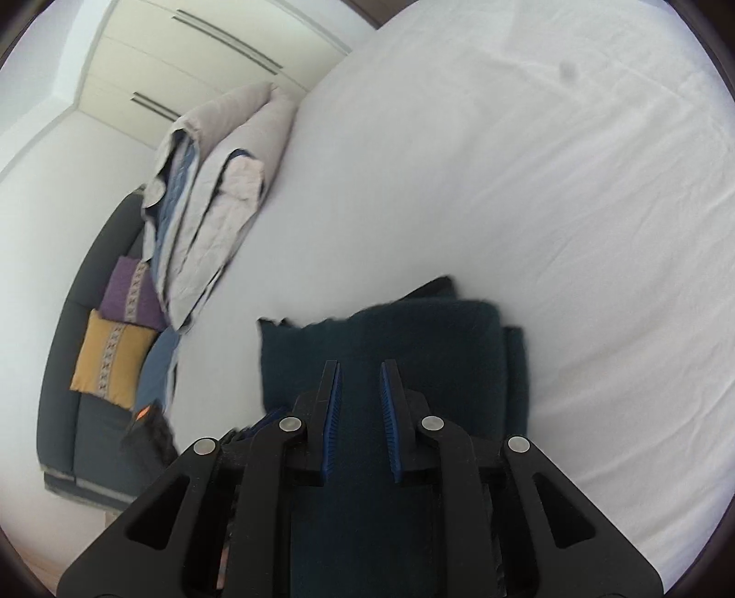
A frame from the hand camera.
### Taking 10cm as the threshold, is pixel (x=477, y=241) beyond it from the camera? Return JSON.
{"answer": true}

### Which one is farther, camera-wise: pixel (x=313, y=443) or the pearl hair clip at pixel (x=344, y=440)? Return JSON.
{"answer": null}

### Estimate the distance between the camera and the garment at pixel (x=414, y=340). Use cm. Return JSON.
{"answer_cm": 17}

